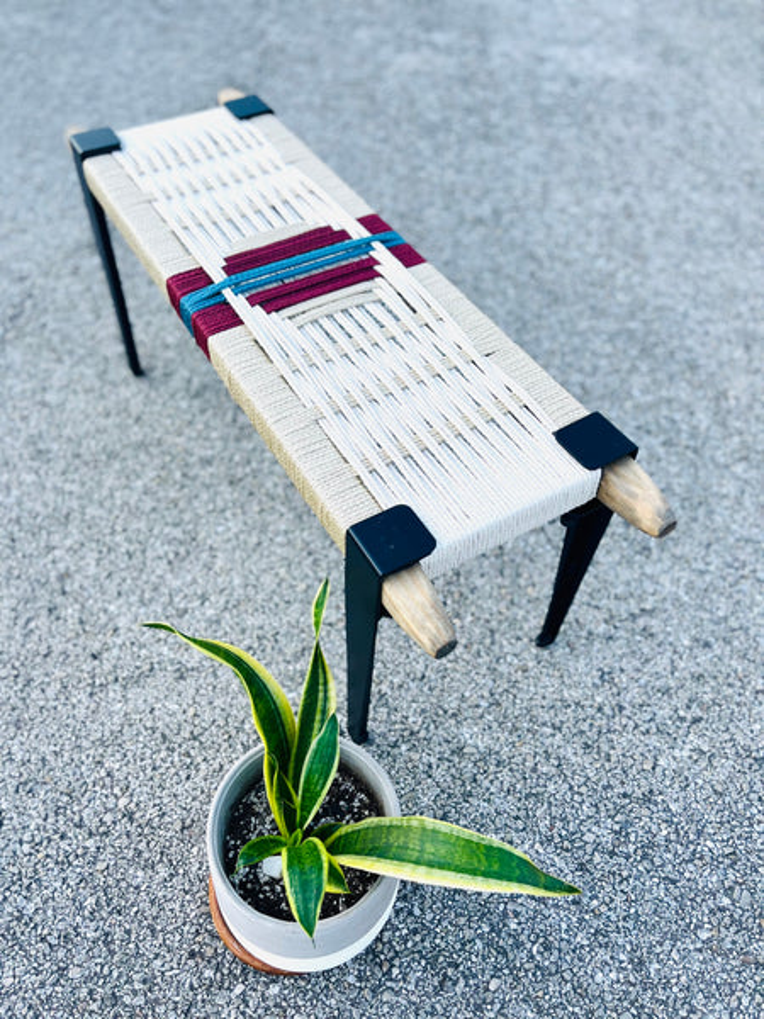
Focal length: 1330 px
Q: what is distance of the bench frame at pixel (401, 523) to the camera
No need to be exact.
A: That's 1.5 metres.
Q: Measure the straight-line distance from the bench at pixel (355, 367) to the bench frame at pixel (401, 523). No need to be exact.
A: Straight line: 0.3 metres.
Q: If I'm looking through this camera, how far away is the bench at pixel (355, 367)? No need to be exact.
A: 1.7 metres from the camera.
